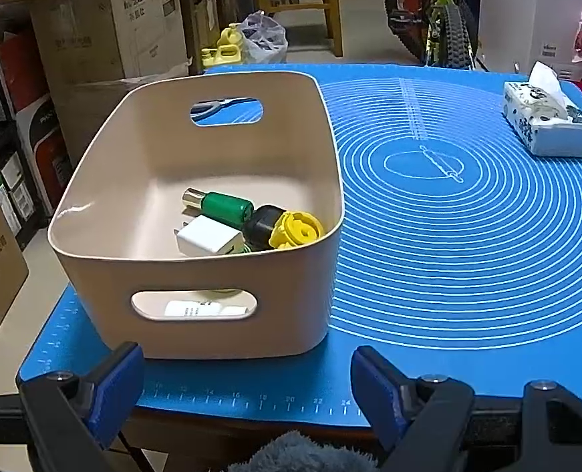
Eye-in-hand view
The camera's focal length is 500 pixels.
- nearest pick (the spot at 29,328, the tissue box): the tissue box
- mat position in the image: 484,266
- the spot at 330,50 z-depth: 222.0 cm
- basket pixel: 222,306
